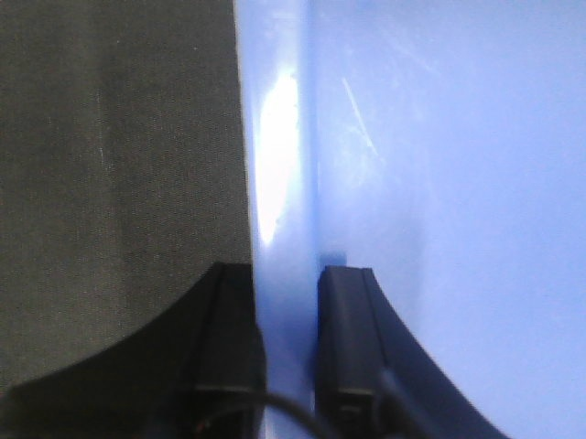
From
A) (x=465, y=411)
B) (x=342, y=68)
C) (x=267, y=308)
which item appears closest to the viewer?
(x=465, y=411)

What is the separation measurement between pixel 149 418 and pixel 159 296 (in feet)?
0.861

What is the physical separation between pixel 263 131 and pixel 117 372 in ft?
0.185

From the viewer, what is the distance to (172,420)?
6.1 centimetres

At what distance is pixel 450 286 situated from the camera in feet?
0.525

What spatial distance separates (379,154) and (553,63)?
6.1 centimetres

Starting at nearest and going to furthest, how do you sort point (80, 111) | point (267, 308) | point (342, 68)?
point (267, 308) → point (342, 68) → point (80, 111)

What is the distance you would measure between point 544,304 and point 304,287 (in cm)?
10.5

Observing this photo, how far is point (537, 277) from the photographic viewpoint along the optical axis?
0.157m

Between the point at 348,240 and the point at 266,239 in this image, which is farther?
the point at 348,240

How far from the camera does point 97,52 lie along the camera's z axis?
31.7 cm

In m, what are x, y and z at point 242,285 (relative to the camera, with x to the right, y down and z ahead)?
(-0.009, 0.019, 0.099)

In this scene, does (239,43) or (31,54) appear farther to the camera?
(31,54)

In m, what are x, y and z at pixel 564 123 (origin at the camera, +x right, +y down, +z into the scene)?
(0.092, -0.025, 0.149)

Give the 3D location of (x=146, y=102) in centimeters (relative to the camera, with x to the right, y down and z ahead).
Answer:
(-9.4, -6.7, 31.4)

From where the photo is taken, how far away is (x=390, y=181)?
0.155 m

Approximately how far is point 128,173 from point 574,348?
26.7 cm

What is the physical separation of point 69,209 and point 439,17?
26.5 cm

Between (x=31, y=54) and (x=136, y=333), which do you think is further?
(x=31, y=54)

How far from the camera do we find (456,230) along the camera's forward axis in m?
0.157

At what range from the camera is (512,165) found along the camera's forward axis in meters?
0.151

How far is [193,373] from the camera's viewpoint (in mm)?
70

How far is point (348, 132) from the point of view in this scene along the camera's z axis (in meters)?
0.153
